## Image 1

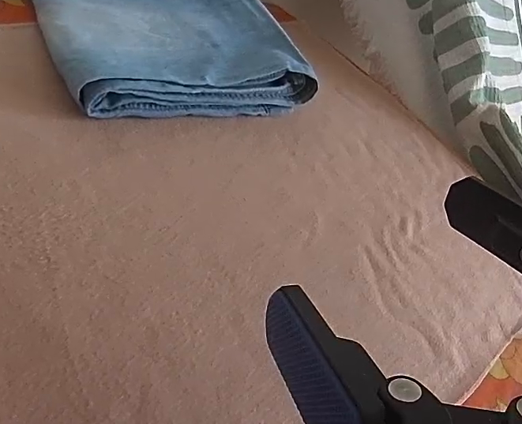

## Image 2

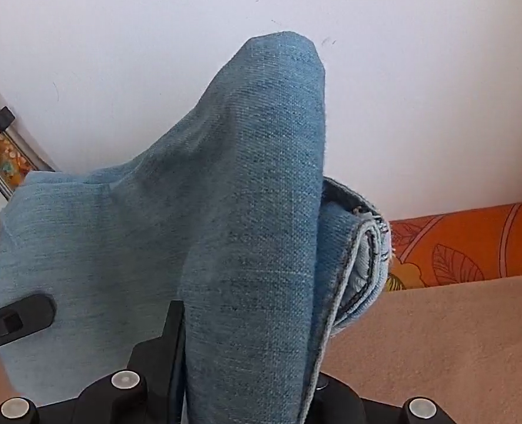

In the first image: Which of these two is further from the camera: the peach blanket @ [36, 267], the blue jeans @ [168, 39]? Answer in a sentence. Comparing how far the peach blanket @ [36, 267] and the blue jeans @ [168, 39] are from the camera, the farther is the blue jeans.
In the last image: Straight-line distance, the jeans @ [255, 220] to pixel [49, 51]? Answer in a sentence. From the jeans @ [255, 220] to pixel [49, 51] it is 12.6 in.
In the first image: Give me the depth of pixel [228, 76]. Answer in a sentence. The camera sees pixel [228, 76] at a depth of 15.8 in.
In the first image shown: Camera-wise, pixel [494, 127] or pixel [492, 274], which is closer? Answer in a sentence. The nearer to the camera, of pixel [494, 127] and pixel [492, 274], is pixel [492, 274].
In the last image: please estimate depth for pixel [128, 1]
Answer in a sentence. Pixel [128, 1] sits 9.6 in from the camera.
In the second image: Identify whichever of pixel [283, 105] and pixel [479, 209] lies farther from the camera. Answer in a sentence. Between pixel [283, 105] and pixel [479, 209], the one lying at greater depth is pixel [479, 209].
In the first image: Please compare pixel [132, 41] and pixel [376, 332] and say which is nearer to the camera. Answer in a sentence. Of pixel [132, 41] and pixel [376, 332], the lower depth value goes to pixel [376, 332].
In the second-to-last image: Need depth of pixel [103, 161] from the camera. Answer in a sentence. The distance between the camera and pixel [103, 161] comes out to 12.7 in.
